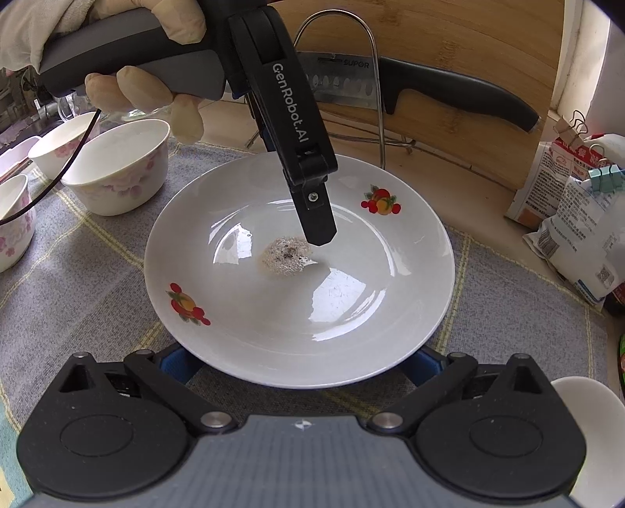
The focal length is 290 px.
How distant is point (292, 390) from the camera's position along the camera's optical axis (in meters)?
0.136

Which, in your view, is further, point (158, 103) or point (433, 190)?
point (433, 190)

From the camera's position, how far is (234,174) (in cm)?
20.5

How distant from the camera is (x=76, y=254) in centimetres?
18.5

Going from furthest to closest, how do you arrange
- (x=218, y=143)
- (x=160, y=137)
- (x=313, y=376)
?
1. (x=218, y=143)
2. (x=160, y=137)
3. (x=313, y=376)

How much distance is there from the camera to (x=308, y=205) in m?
0.132

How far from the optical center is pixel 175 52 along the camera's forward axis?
0.107 metres

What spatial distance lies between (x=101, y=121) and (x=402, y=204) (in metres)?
0.509

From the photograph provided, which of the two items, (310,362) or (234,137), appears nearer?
(310,362)

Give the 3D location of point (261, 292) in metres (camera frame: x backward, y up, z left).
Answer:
(-0.168, -0.014, 0.024)

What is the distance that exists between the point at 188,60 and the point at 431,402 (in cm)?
17.3

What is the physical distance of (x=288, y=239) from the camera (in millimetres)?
193

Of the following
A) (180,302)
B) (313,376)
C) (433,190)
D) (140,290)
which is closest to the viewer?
(313,376)

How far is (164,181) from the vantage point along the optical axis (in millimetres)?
229

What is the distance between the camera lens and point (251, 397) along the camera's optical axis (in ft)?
0.433

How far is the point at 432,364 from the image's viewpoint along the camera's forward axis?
96 mm

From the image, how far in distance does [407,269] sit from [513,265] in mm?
113

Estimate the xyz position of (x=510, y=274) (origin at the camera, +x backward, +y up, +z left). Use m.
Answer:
(-0.188, -0.005, -0.166)

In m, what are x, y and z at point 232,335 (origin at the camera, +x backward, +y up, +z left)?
(-0.146, -0.035, 0.036)

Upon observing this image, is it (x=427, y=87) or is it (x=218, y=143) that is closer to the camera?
(x=427, y=87)

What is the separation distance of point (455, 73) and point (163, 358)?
24.8 cm

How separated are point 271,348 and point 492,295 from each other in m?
0.157

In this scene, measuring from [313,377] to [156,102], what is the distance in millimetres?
154
